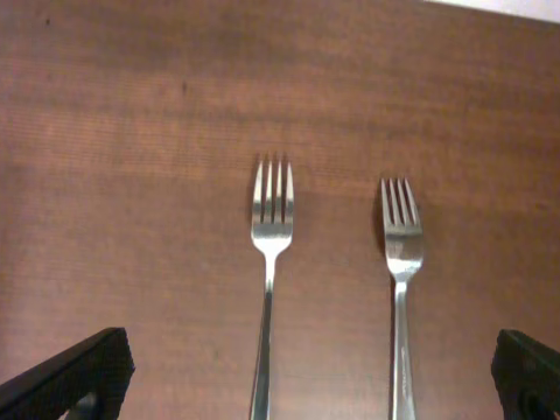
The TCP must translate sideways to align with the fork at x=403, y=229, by 6.2 cm right.
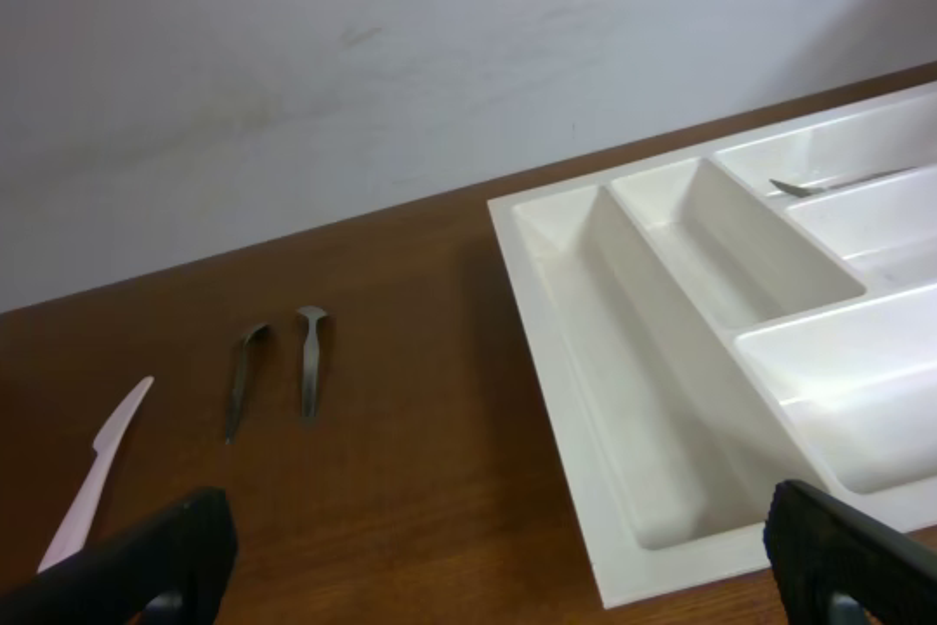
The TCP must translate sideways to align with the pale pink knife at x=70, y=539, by 25.8 cm left.
